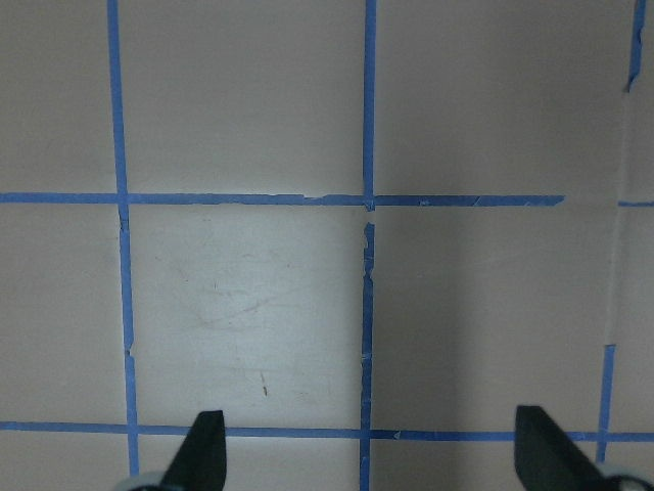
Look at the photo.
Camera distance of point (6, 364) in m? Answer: about 0.489 m
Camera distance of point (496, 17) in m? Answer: about 0.435 m
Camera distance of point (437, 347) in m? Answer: about 0.476 m
